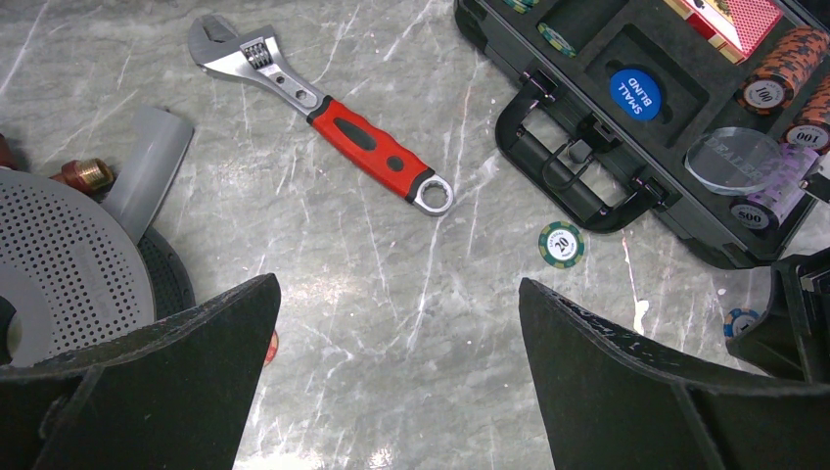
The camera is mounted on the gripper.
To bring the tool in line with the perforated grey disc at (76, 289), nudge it left.
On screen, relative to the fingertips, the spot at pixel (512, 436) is lower.
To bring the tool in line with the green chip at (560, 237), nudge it right.
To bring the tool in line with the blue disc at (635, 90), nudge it right.
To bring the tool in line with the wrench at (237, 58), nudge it left.
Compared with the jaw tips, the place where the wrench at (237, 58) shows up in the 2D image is higher.
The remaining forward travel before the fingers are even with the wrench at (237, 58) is 244 millimeters.
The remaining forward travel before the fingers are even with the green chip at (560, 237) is 147 millimeters.
